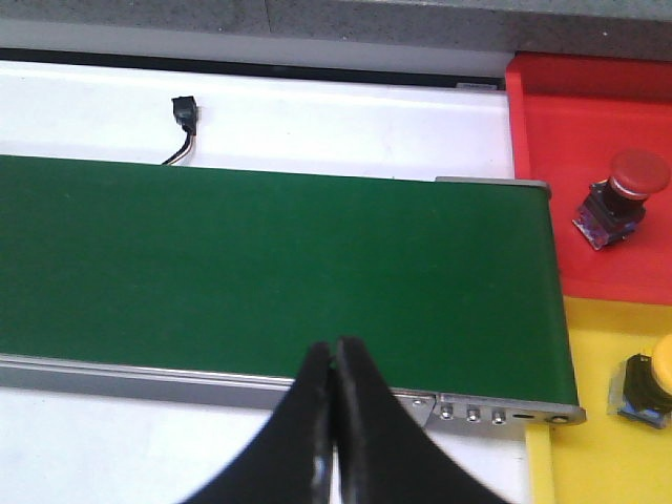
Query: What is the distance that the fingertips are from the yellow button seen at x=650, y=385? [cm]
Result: Distance is 26.6 centimeters.
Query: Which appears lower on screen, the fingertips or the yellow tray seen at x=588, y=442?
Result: The yellow tray seen at x=588, y=442 is lower in the 2D image.
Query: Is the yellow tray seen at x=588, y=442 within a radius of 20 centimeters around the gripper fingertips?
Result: no
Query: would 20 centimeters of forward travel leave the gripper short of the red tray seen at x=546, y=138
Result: yes
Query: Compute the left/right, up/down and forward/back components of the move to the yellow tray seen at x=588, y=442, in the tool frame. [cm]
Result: Using the gripper's own axes, the move from the fingertips to the yellow tray seen at x=588, y=442 is 15.8 centimeters to the right, 16.6 centimeters down and 16.8 centimeters forward.
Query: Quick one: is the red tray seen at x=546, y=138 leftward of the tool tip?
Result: no
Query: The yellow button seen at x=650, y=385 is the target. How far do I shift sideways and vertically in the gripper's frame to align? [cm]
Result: Go 18.1 centimeters to the right and 11.5 centimeters down.
